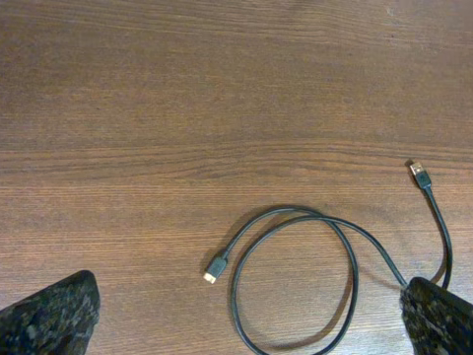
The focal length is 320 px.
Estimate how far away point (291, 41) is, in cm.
39.1
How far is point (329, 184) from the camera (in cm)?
36.3
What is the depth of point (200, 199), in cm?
33.4
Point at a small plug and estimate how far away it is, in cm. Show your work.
Pixel: (216, 266)
Endpoints: (207, 280), (222, 257)
Size in pixels = √((222 − 207)² + (280 − 257)²) = 27 px
True size ≈ 2.6 cm
Depth = focal length × true size ÷ size in pixels = 320 × 2.6 ÷ 27 = 30.8 cm
